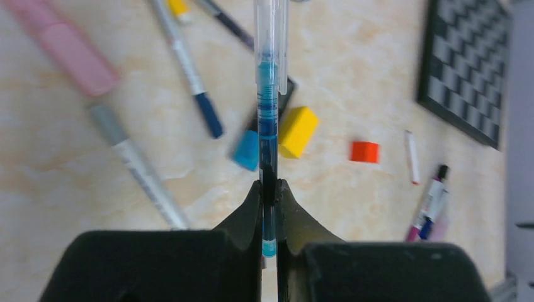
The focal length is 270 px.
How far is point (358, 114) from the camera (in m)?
0.363
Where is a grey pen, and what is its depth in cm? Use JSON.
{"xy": [138, 170], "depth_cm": 20.9}
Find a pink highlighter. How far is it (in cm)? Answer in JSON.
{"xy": [63, 44], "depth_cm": 18.0}
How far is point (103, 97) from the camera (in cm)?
20.4
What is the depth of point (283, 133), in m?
0.274
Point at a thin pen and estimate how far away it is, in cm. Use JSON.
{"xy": [267, 94], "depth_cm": 11.7}
